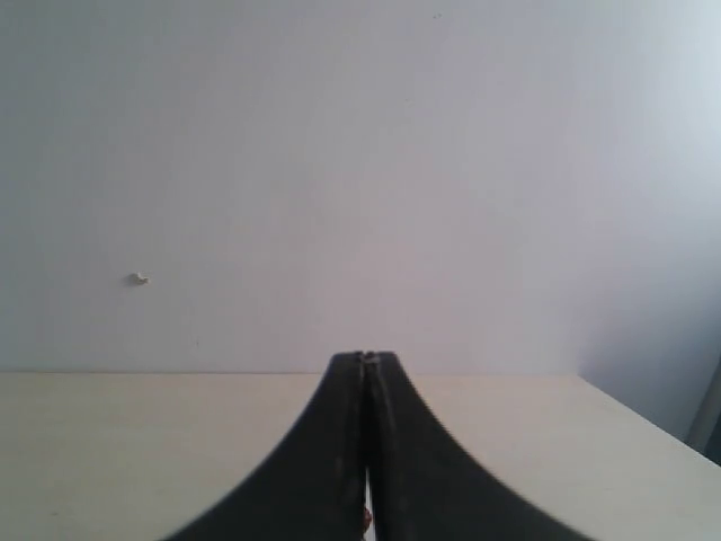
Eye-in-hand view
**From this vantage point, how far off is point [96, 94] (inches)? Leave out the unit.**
22.5

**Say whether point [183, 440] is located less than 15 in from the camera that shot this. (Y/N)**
N.

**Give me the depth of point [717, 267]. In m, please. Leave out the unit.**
0.892

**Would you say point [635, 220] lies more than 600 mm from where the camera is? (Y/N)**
Y.

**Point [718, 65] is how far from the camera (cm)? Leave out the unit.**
77.2

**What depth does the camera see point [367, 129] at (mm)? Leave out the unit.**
661

